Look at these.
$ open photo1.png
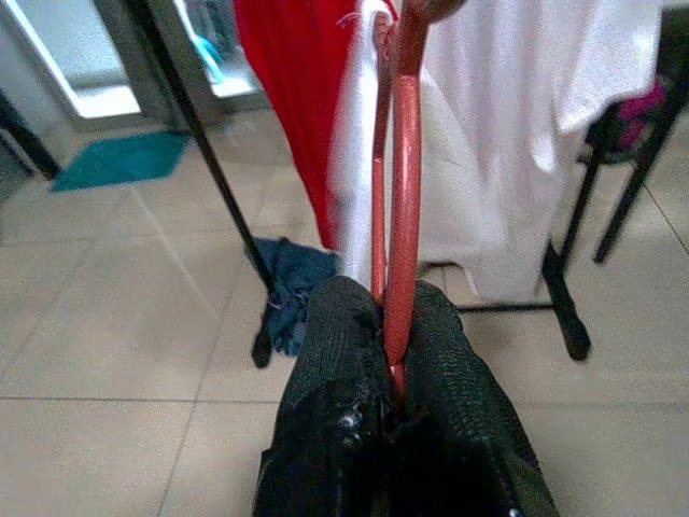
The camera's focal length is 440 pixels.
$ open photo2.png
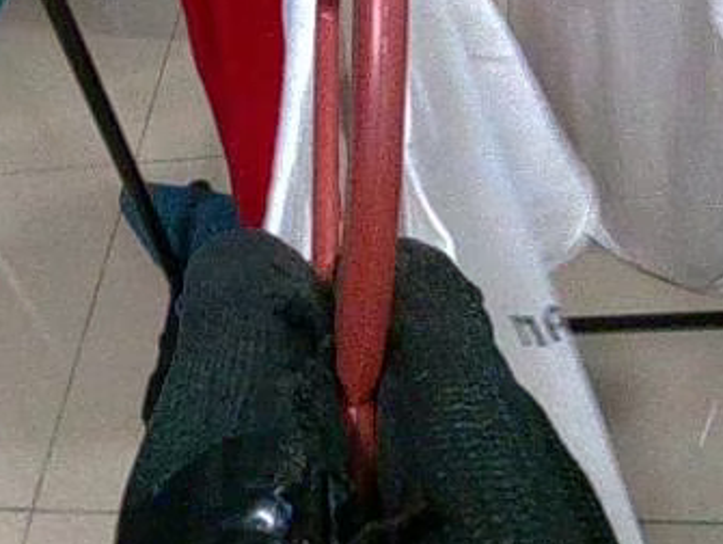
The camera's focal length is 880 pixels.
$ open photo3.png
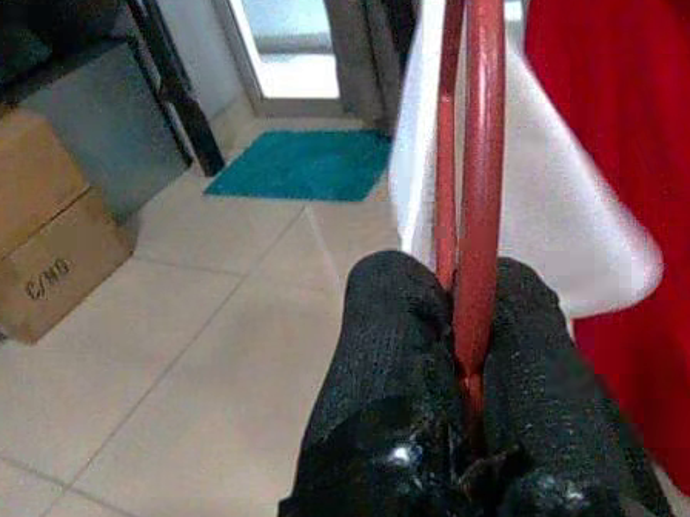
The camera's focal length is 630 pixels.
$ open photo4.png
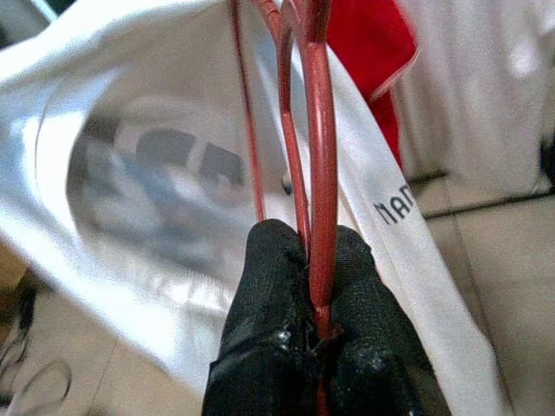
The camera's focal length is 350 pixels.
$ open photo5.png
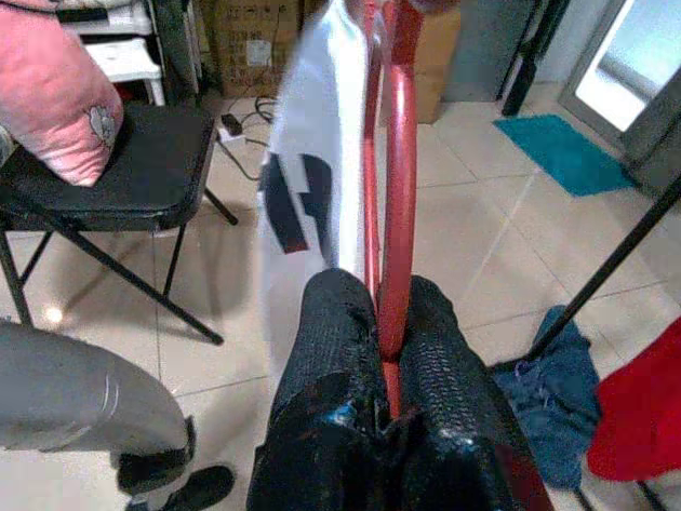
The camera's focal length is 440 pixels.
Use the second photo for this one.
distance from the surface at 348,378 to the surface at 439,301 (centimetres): 1.1
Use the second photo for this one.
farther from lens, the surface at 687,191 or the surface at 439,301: surface at 687,191
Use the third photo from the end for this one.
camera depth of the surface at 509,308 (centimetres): 7.7
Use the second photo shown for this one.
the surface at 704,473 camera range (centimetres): 89.9
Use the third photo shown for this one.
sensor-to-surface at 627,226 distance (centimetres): 17.8
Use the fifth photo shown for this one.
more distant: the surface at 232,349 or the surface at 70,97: surface at 232,349
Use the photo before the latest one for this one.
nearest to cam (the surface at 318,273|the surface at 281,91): surface at 318,273
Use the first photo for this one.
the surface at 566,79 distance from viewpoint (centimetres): 52.1
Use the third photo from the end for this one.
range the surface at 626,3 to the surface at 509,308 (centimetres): 44.9
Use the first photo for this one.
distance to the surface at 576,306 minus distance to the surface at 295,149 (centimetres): 15.4
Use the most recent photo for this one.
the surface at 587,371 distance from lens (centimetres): 101.7
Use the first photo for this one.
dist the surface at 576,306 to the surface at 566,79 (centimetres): 57.7
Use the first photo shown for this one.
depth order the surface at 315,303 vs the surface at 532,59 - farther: surface at 532,59
